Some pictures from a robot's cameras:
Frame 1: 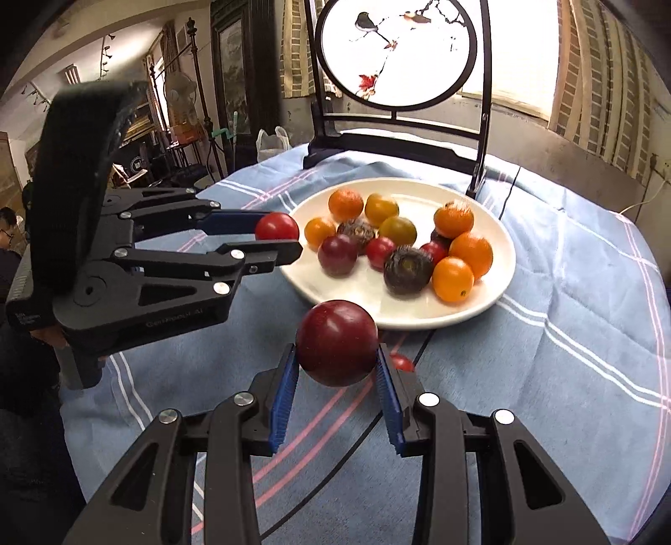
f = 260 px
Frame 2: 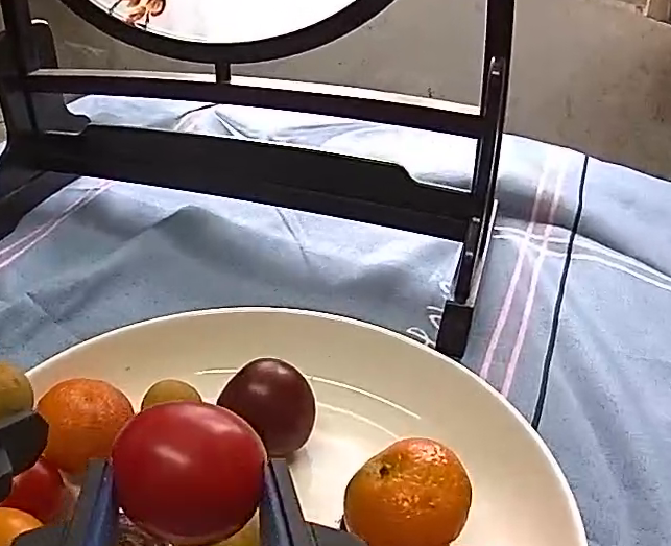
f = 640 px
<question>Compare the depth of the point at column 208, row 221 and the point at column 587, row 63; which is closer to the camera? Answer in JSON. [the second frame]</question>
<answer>{"estimate": "point at column 208, row 221"}</answer>
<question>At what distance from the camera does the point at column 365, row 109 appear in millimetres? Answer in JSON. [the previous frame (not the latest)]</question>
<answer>{"estimate_mm": 1089}</answer>
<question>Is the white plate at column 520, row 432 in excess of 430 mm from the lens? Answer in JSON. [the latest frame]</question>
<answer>{"estimate": false}</answer>
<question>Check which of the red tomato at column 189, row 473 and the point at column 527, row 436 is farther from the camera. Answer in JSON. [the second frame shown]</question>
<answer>{"estimate": "point at column 527, row 436"}</answer>
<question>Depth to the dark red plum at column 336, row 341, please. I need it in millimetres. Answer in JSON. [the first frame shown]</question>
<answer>{"estimate_mm": 104}</answer>
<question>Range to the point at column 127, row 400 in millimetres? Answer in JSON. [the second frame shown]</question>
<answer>{"estimate_mm": 256}</answer>
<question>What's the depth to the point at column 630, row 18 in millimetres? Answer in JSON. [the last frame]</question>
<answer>{"estimate_mm": 868}</answer>
